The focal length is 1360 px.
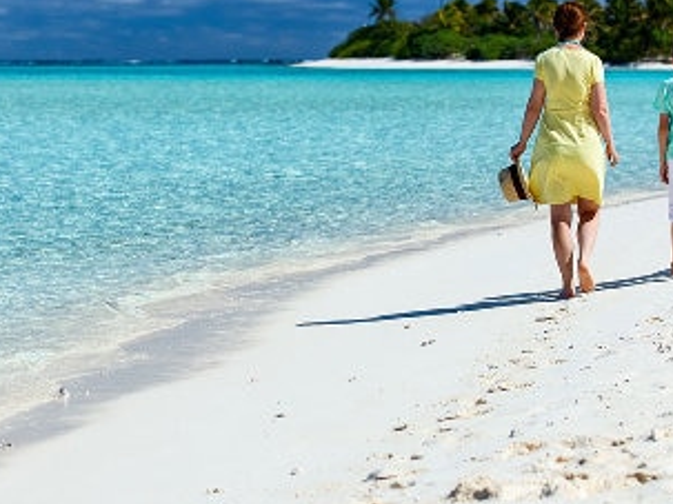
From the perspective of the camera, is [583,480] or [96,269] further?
[96,269]

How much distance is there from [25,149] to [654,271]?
22809mm

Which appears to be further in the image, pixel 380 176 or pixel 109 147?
pixel 109 147

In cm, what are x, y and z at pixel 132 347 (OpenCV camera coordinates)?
(-149, 70, 993)

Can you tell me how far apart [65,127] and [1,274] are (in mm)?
30109

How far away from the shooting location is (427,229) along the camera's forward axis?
1684cm

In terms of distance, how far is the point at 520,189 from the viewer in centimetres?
995

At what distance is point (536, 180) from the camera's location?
9.87 metres

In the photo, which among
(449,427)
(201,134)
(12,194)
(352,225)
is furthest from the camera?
(201,134)

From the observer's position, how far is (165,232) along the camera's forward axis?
1634 centimetres

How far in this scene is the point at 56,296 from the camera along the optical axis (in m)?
12.1

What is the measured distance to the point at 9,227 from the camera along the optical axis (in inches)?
662

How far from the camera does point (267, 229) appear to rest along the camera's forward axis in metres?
16.6

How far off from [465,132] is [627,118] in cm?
1157

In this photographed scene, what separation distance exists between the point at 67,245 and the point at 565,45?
746 cm

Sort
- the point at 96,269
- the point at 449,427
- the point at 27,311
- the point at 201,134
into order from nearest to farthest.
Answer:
the point at 449,427, the point at 27,311, the point at 96,269, the point at 201,134

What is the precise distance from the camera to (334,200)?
786 inches

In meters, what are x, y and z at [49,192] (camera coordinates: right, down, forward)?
(-4.48, -0.94, 21.13)

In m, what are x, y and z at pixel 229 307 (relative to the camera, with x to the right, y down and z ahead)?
(-0.90, 0.47, 11.49)

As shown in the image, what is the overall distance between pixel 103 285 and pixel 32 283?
710 millimetres

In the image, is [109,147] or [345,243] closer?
[345,243]

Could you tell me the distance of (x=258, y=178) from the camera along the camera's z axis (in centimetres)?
2328

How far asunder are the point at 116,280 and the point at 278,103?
184 feet
